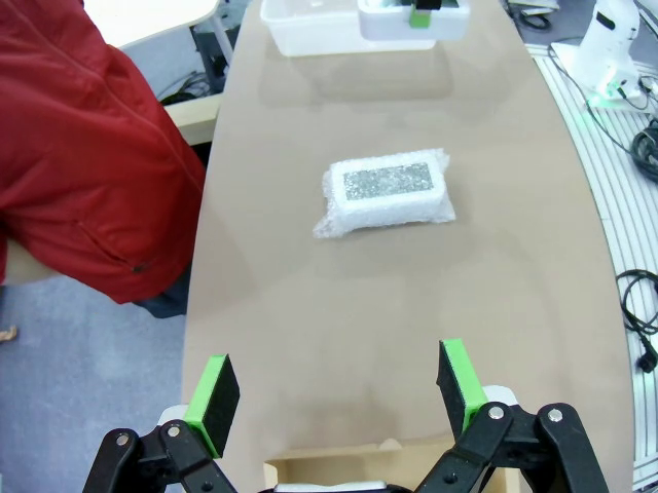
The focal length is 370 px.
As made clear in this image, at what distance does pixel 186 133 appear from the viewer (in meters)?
1.528

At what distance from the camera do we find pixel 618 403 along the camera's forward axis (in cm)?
36.1

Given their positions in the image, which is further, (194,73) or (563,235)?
(194,73)

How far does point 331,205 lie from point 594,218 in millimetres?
393

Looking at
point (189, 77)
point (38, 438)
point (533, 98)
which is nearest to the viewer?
point (533, 98)

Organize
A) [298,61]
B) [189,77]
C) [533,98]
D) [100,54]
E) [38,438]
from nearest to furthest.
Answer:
1. [100,54]
2. [533,98]
3. [298,61]
4. [38,438]
5. [189,77]

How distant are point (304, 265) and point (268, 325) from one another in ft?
0.293

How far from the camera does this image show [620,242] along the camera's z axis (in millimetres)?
573

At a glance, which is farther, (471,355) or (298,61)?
(298,61)

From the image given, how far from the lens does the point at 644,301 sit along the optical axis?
52.2 centimetres

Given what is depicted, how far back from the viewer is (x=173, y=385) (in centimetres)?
137.5

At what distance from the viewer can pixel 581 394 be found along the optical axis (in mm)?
375

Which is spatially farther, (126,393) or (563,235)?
(126,393)

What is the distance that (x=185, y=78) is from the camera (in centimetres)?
200.1

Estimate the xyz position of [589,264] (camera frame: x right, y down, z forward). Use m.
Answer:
(0.360, 0.017, 0.437)

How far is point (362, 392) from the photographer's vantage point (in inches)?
16.31

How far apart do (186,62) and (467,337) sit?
2.400m

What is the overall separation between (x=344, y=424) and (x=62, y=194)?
18.42 inches

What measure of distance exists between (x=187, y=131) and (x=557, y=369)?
63.60 inches

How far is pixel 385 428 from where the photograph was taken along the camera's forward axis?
396 millimetres

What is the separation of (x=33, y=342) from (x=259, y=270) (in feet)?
6.124

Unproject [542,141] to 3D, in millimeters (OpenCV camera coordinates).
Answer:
(338, -180, 517)

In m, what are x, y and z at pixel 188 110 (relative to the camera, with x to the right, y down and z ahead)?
(-0.661, -0.655, 1.544)
